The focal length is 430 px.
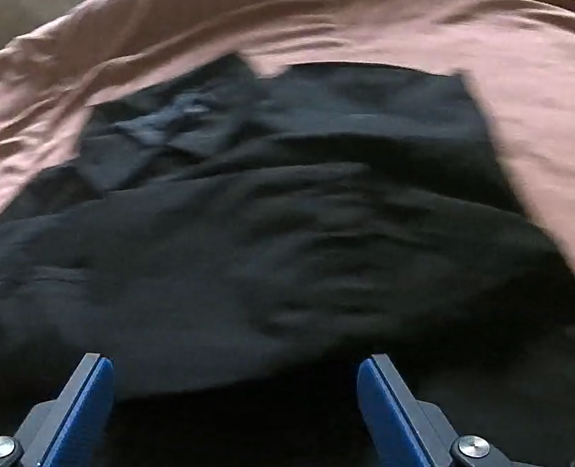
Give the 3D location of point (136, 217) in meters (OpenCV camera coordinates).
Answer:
(-0.114, -0.013, 0.326)

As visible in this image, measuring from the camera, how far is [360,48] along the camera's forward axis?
0.432 m

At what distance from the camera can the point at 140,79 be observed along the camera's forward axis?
0.533 meters

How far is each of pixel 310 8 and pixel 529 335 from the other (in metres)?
0.464

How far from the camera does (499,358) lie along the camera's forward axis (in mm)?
199

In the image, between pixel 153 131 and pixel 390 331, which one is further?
pixel 153 131

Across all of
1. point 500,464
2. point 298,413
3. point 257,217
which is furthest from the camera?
point 257,217

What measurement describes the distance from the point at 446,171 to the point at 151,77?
409mm

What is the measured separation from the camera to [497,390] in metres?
0.190

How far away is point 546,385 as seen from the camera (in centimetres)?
18.3

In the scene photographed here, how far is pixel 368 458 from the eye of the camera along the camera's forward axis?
7.42 inches

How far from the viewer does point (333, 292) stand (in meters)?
0.237

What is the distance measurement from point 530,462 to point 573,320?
77 millimetres

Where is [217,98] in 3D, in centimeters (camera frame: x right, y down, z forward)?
(-6.4, -12.8, 40.5)

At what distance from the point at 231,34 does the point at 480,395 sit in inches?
19.70

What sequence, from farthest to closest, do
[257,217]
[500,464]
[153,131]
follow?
[153,131]
[257,217]
[500,464]

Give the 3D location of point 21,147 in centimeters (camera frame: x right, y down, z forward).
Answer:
(-37.3, -12.7, 54.6)

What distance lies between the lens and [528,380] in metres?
0.188

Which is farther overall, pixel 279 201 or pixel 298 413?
pixel 279 201

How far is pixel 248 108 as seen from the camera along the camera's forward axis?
14.92 inches

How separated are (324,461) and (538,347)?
0.120 metres

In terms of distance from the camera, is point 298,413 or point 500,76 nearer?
point 298,413

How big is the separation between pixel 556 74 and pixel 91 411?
1.387 feet
